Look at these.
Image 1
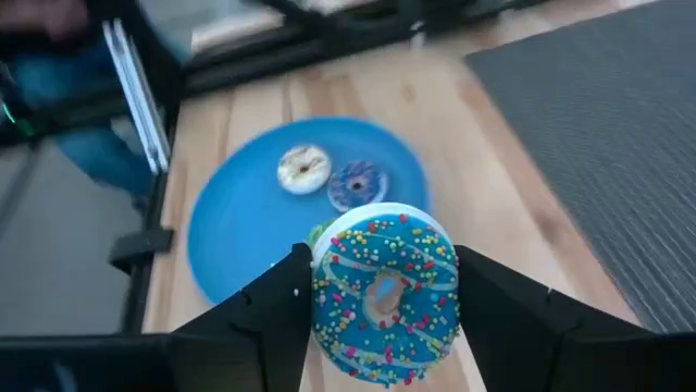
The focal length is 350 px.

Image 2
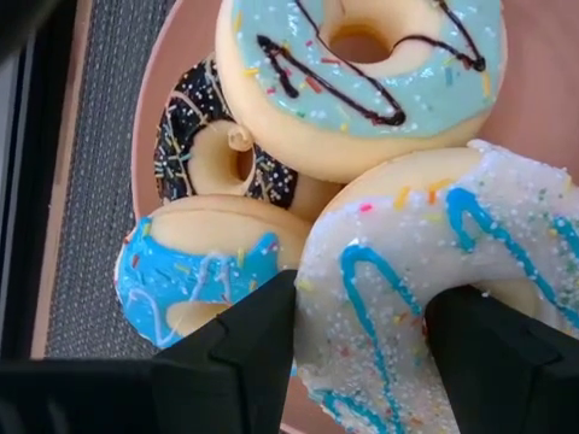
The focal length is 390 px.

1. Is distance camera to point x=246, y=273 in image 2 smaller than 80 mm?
no
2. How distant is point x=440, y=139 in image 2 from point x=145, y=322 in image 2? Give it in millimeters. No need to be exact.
104 mm
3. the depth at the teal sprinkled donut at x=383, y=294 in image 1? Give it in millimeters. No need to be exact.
98 mm
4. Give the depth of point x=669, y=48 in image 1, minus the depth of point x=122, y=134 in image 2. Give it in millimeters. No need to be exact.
127 mm
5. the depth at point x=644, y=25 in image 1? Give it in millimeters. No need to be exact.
378 mm
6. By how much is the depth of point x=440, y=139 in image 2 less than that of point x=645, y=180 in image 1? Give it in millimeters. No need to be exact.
184 mm
